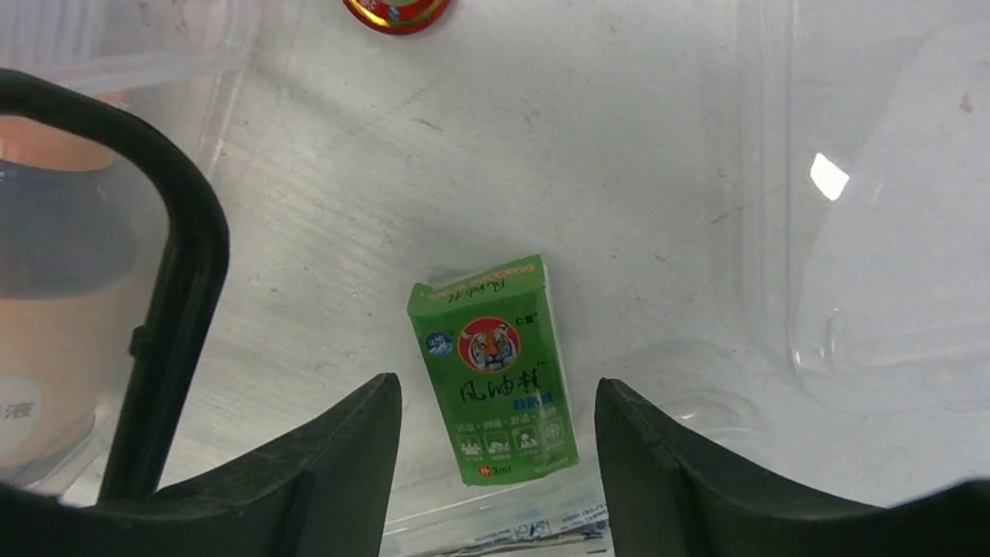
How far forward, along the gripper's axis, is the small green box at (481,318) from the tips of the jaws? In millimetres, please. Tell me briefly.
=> That'd be 6 mm.
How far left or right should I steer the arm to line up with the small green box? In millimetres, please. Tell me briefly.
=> From here, 3 mm to the left.
